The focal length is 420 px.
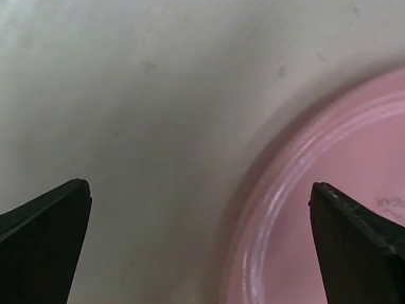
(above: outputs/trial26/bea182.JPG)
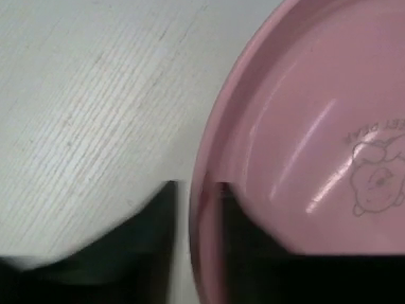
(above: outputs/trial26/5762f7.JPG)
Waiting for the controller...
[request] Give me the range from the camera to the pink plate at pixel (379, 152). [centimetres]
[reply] approx. 18.4 cm
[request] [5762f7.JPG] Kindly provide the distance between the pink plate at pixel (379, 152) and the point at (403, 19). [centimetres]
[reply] approx. 5.7 cm
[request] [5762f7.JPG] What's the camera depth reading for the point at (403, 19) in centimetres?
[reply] approx. 16.9 cm
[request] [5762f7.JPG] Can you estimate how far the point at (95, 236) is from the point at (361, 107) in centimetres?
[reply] approx. 21.2 cm
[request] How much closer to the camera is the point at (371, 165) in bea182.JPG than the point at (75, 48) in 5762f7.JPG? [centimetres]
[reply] 12.4 cm
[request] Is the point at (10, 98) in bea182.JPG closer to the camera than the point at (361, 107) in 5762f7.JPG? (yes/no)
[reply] yes
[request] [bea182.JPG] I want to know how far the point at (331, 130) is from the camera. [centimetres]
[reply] approx. 18.0 cm
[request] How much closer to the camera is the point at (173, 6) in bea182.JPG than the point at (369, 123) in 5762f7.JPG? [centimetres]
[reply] 2.8 cm
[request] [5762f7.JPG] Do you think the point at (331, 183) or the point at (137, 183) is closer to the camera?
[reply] the point at (331, 183)
